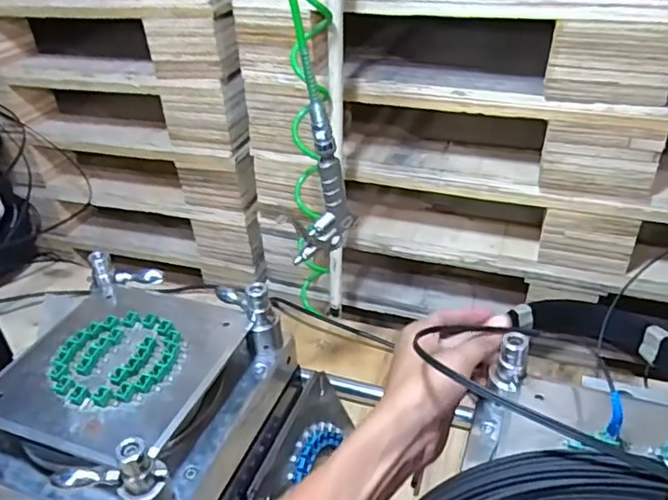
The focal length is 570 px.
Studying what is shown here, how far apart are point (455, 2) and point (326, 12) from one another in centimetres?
16.5

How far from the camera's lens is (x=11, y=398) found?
45.4 cm

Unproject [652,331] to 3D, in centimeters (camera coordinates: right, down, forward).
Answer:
(43.5, 11.2, 78.5)

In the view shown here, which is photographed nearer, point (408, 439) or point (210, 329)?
point (408, 439)

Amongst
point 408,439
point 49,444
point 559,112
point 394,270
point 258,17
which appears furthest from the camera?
point 394,270

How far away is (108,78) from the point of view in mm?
975

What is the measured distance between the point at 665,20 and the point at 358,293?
1.976ft

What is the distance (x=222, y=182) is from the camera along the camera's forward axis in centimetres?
101.6

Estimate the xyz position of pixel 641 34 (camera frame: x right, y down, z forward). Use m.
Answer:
(0.351, -0.246, 0.655)

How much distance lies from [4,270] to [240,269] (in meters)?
0.428

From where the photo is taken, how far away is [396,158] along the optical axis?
0.878 m

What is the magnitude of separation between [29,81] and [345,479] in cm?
97.8

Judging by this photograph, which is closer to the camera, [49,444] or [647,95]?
[49,444]

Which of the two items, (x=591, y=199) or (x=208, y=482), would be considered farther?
(x=591, y=199)

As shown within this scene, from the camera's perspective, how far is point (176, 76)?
0.940 meters

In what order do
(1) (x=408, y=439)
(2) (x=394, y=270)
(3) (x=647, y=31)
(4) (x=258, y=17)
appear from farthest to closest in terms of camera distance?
(2) (x=394, y=270) > (4) (x=258, y=17) > (3) (x=647, y=31) > (1) (x=408, y=439)

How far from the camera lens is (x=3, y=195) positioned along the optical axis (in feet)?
3.392

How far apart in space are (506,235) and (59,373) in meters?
0.673

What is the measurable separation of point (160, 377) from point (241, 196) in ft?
1.958

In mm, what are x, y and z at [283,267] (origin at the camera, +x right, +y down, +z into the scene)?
(-94, 32, 1062)

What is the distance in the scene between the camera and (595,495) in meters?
0.293

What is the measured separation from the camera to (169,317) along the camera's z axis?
0.517 meters

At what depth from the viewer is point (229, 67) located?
890 millimetres
